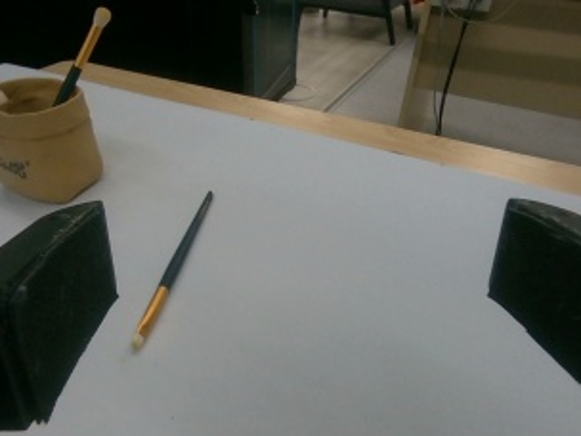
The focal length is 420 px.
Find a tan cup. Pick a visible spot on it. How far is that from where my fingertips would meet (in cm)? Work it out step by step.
Where the fingertips would meet: pixel (305, 253), depth ≈ 11.2 cm
Tan cup: pixel (41, 148), depth ≈ 29.9 cm
Ahead = object depth - fingertip depth = 29.9 - 11.2 = 18.7 cm
Right of the fingertips ≈ -17.7 cm
Down from the fingertips ≈ -6.5 cm
Straight-line distance = √(ahead² + right² + down²) = √(18.7² + (-17.7)² + (-6.5)²) = 26.6 cm
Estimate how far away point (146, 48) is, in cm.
138.0
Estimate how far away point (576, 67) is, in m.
1.242
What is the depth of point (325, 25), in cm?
351.2
